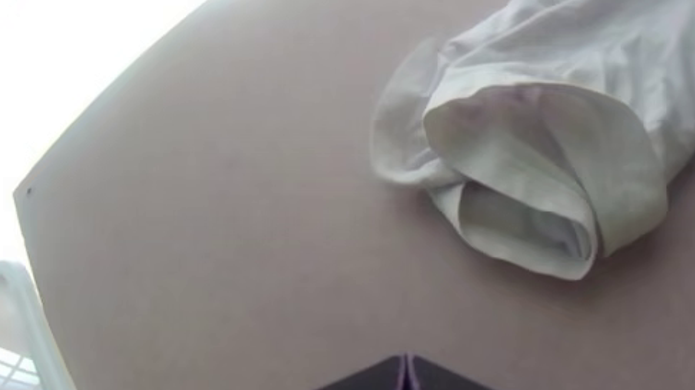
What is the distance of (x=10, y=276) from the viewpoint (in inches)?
13.20

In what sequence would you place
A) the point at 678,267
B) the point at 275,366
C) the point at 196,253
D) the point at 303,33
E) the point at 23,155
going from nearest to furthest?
the point at 678,267 → the point at 275,366 → the point at 196,253 → the point at 303,33 → the point at 23,155

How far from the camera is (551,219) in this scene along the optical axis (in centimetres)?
21.8

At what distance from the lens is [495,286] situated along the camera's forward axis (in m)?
0.23

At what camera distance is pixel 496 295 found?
227 millimetres

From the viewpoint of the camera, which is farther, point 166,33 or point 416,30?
point 166,33

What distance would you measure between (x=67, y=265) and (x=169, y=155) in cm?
11.5

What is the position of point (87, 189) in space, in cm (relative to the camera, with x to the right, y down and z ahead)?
(-20.9, -0.9, 35.8)

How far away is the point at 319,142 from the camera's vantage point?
30.3 cm

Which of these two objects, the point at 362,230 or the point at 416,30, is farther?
the point at 416,30

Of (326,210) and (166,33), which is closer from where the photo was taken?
(326,210)

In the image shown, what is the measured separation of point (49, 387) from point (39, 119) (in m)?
0.35

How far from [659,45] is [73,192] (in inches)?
17.26

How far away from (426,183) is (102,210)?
0.803ft

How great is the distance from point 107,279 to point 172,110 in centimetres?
13.7

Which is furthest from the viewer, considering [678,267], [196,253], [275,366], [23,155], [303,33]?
[23,155]

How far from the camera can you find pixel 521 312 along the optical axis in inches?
8.64

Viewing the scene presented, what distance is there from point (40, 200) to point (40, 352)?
147 mm

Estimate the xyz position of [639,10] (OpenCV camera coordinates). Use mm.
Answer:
(190, -129, 272)

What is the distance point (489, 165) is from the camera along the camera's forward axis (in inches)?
8.79

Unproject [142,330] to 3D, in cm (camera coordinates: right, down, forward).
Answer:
(-12.9, 8.1, 28.0)

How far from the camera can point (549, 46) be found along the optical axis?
0.878 feet

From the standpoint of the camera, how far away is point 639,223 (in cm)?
20.0
